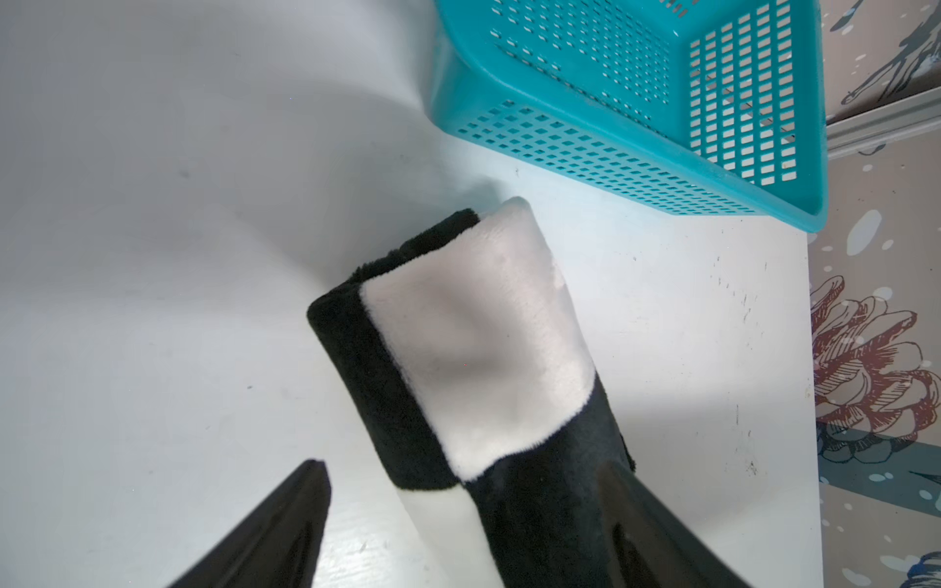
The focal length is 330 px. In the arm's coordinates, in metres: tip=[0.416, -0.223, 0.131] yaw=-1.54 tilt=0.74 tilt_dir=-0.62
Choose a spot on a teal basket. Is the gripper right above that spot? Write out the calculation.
Teal basket: pixel (658, 99)
Where the gripper would land: (372, 396)
Offset right in the picture ≈ 0.287 m
Offset up in the picture ≈ 0.258 m
Picture right, in the arm's axes = (cos(yaw), sin(yaw)) = (cos(-1.54), sin(-1.54)) = (0.031, -1.000)
Picture up, in the arm's axes = (-sin(yaw), cos(yaw)) = (1.000, 0.031)
Move = offset right * picture right + offset up * picture up = 0.287 * (0.031, -1.000) + 0.258 * (1.000, 0.031) = (0.267, -0.279) m
Goal = tip + move = (0.416, -0.223) + (0.267, -0.279) = (0.683, -0.502) m
Distance to move = sqrt(0.267^2 + (-0.279)^2) = 0.386 m
Lined up (within 0.02 m)? 0.386 >= 0.02, so no
